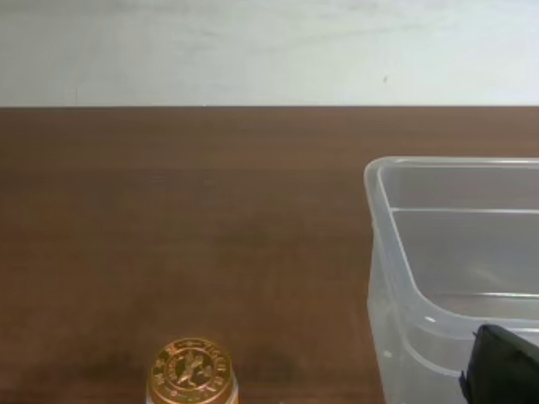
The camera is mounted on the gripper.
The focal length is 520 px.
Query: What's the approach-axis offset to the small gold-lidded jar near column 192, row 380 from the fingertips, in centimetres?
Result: 10.1 cm from the fingertips.
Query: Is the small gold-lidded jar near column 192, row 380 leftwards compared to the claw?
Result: Yes.
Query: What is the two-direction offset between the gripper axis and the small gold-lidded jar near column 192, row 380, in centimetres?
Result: Go 1.3 cm left and 11.9 cm down.
